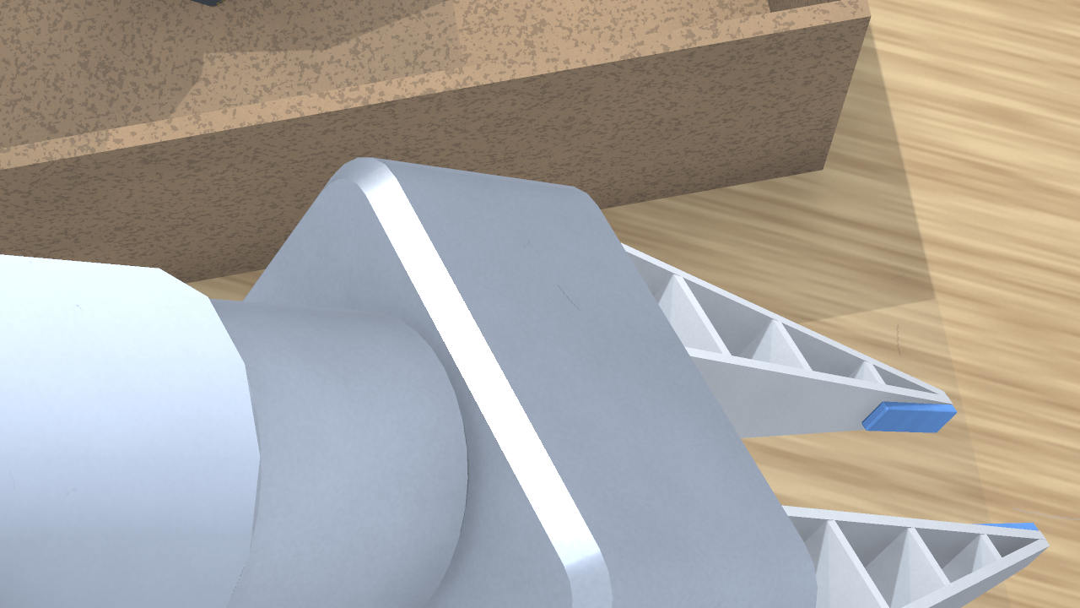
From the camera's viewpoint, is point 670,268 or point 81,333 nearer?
point 81,333

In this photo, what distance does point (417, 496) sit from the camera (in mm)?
302

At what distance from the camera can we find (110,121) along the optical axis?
2.149ft

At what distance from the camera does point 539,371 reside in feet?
1.053

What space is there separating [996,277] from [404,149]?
196mm

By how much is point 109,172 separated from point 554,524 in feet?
0.906

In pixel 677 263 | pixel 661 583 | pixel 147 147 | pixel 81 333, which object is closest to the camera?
pixel 81 333

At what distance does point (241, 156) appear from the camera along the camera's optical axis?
54.8 centimetres

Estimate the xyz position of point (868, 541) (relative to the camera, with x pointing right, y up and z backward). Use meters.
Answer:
(0.063, -0.045, -0.393)

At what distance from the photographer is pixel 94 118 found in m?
0.656

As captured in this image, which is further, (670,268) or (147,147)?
(147,147)

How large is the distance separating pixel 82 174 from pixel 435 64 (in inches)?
5.98

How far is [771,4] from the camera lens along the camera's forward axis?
65.3cm

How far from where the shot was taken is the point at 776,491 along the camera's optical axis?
24.41 inches

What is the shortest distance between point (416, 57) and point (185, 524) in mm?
402

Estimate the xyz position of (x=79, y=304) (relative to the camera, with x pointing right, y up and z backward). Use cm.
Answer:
(-6.1, 0.0, -27.1)

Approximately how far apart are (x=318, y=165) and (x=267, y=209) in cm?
3.4

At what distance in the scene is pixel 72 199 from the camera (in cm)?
55.6

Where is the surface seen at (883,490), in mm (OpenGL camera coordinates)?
(104, -56, -619)

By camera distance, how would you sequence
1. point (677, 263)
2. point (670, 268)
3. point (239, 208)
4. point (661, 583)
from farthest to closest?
point (677, 263)
point (239, 208)
point (670, 268)
point (661, 583)

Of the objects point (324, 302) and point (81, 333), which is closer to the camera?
point (81, 333)

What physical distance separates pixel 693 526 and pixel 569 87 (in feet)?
0.803

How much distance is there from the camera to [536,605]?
0.301 metres
